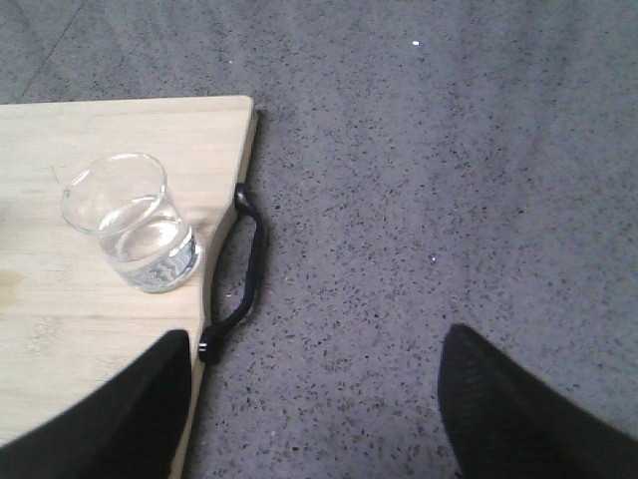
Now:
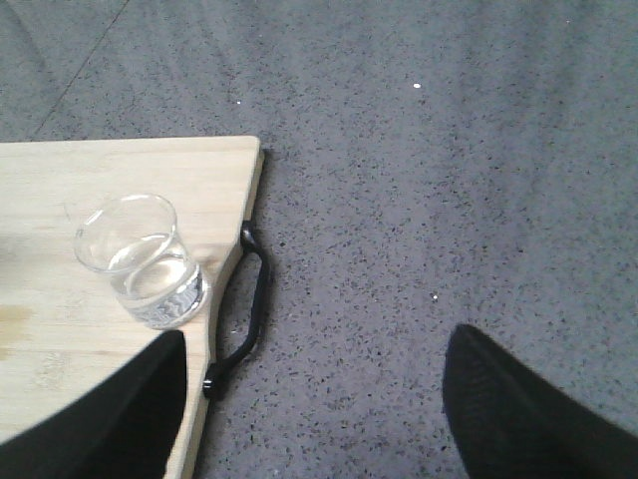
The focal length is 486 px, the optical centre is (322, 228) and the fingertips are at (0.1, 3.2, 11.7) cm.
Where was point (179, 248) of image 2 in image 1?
[170, 210]
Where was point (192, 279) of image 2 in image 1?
[185, 243]
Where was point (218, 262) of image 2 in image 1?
[212, 226]
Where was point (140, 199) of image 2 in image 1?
[127, 158]
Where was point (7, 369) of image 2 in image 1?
[0, 334]
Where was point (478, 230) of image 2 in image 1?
[478, 190]
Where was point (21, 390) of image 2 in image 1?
[13, 355]
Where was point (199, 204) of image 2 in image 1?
[191, 166]
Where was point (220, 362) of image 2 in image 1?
[216, 326]
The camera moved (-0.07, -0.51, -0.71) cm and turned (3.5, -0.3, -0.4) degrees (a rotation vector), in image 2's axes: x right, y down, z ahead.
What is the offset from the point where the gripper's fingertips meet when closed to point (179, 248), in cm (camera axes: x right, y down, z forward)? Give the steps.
Same point in image 1: (170, 210)
Lens distortion: small
Without the rotation = (170, 210) rotated by (-3.5, 0.3, 0.4) degrees = (173, 239)
Parallax in y = 239 - 248 = -9 px, too small to triangulate
Estimated depth ≈ 24.3 cm
Right of the camera = (x - centre x) · depth / focal length = (179 - 322) · 24.3 / 486 = -7.2 cm
Down from the camera = (y - centre y) · depth / focal length = (248 - 228) · 24.3 / 486 = 1.0 cm
Offset = (right, down, depth) - fingertips = (-7.2, 1.0, 24.3) - (0.1, 3.2, 11.7) = (-7.3, -2.2, 12.6) cm
Is that point where the fingertips would close? no
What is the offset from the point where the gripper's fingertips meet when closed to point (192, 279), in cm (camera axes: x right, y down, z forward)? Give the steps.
Same point in image 1: (185, 243)
Lens distortion: small
Without the rotation = (185, 243) rotated by (-3.5, 0.3, 0.4) degrees = (187, 272)
Parallax in y = 272 - 279 = -7 px, too small to triangulate
Estimated depth ≈ 26.1 cm
Right of the camera = (x - centre x) · depth / focal length = (192 - 322) · 26.1 / 486 = -7.0 cm
Down from the camera = (y - centre y) · depth / focal length = (279 - 228) · 26.1 / 486 = 2.7 cm
Offset = (right, down, depth) - fingertips = (-7.0, 2.7, 26.1) - (0.1, 3.2, 11.7) = (-7.1, -0.5, 14.4) cm
Is that point where the fingertips would close? no
